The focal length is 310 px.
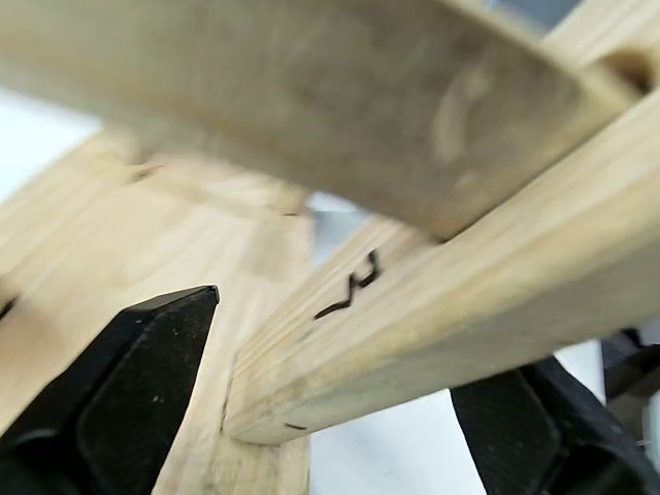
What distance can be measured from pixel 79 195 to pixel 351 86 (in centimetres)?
20.3

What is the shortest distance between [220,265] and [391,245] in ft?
0.380

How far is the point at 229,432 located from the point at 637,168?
4.92 inches

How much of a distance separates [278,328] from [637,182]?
9.5 cm

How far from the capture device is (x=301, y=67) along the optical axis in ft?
0.134

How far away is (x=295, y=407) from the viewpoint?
80 mm

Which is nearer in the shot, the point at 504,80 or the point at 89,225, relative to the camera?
the point at 504,80

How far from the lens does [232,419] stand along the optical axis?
107 millimetres

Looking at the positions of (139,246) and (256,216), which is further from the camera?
(256,216)

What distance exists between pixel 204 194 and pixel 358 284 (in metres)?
0.174

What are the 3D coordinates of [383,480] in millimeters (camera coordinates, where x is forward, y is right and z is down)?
(135, 23, 91)

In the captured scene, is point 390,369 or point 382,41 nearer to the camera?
point 382,41

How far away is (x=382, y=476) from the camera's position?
0.446 feet

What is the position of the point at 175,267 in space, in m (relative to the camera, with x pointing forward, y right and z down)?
(0.157, -0.077, -0.001)

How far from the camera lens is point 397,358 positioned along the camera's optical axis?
2.30 inches

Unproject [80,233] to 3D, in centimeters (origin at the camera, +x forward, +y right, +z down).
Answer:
(16.0, -12.7, -1.9)

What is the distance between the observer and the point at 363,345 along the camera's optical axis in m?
0.065

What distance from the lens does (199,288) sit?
0.301ft

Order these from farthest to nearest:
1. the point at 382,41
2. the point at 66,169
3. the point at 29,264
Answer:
the point at 66,169, the point at 29,264, the point at 382,41

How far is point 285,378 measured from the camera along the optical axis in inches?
3.34

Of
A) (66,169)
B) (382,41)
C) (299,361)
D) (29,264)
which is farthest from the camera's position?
(66,169)

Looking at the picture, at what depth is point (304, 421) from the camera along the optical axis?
8.8 cm

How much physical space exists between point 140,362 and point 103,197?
0.169 m
